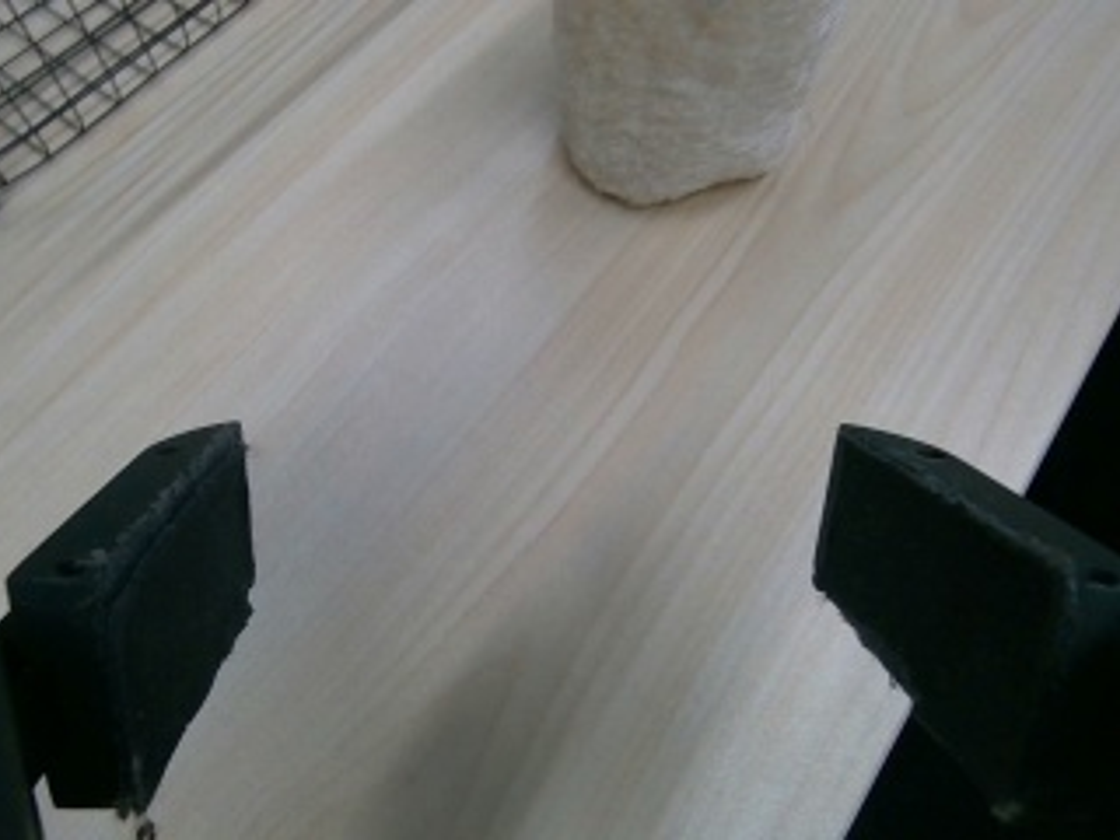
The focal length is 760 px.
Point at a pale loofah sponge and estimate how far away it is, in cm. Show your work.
Position in the image: (687, 71)
Endpoints: (565, 103), (799, 103)
Size in pixels = 799 - 565 = 234 px
True size ~ 5.3 cm
Distance = focal length * true size / size in pixels = 760 * 5.3 / 234 = 17.2 cm
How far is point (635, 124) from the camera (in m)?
0.175
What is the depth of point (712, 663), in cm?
15.5
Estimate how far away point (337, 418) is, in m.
0.178
